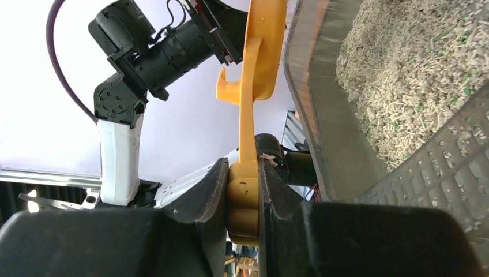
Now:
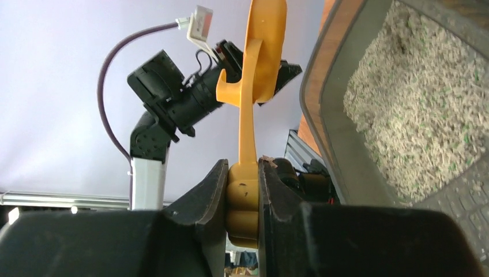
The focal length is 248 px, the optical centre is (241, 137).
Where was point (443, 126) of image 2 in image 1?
[440, 79]
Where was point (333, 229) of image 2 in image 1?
on the gripper
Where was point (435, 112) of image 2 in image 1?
[431, 63]
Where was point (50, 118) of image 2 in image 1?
[40, 93]
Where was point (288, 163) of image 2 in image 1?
[274, 140]
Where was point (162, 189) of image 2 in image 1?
[135, 160]
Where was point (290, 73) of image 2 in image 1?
hidden
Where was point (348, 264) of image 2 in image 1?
on the gripper
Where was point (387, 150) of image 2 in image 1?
[377, 117]
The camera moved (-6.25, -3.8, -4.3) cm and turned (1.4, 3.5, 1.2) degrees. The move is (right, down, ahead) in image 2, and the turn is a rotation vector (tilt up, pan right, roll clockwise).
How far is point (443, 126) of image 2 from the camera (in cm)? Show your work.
Same point in image 1: (440, 79)
Lens distortion: small
Without the rotation = (440, 79) rotated by (-1.4, -3.5, -1.2) degrees = (414, 84)
Shift in y = 84 − 126 = -42 px
Pixels from centre = 84 − 137 = -53 px
Depth = (focal length × move down − pixels from centre × move ahead) / shift = (248 × (-3.8) − (-53) × (-4.3)) / (-42) = (-942.4 − 227.9) / (-42) = -1170.3 / (-42) = 27.9 cm
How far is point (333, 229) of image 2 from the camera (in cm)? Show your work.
Same point in image 1: it moves with the camera, so can't triangulate
Estimated depth ≈ 3.4 cm
